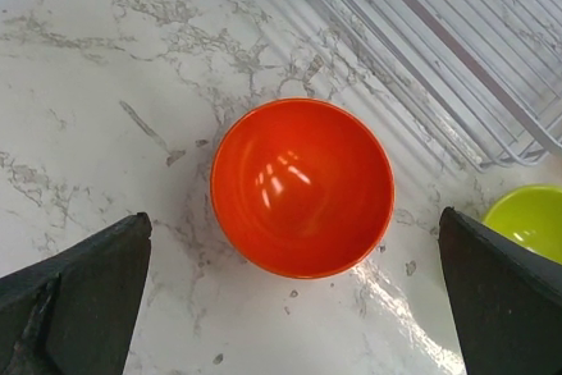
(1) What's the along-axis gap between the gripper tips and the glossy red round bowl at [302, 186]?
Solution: 11.9 cm
